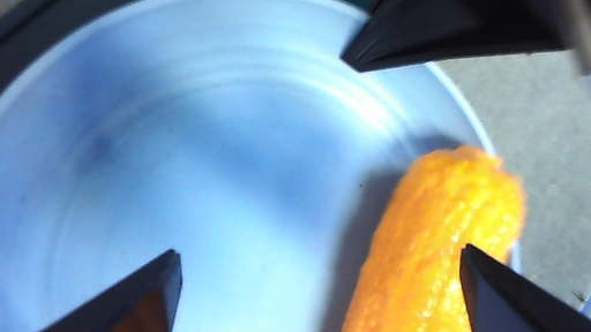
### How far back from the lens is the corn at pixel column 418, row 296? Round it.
Around 20 cm

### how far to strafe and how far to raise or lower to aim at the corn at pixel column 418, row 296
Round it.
Right 4 cm / down 6 cm

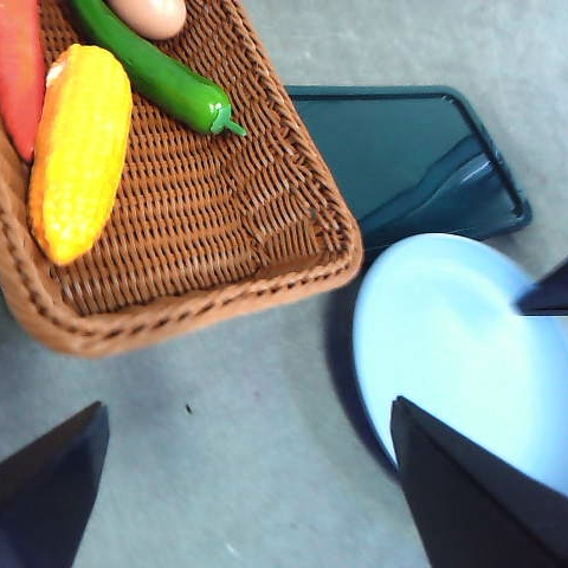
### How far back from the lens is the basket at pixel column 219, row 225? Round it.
Around 35 cm

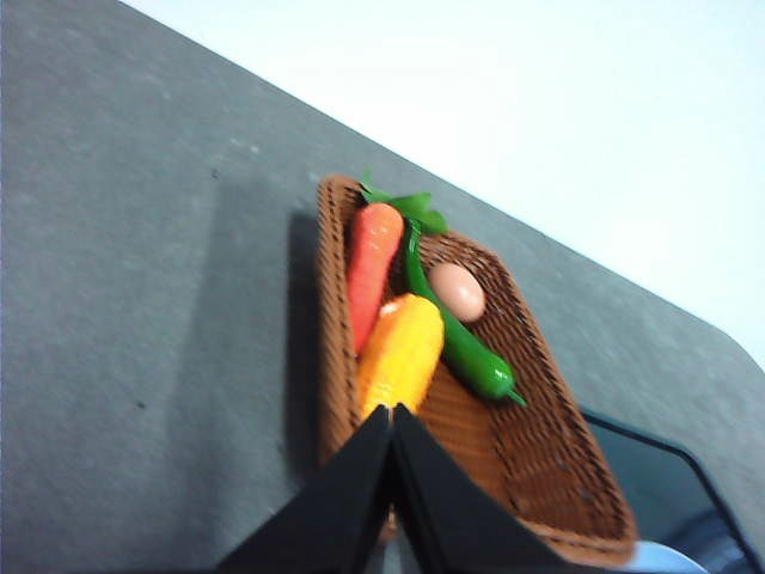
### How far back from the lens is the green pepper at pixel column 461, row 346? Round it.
Around 41 cm

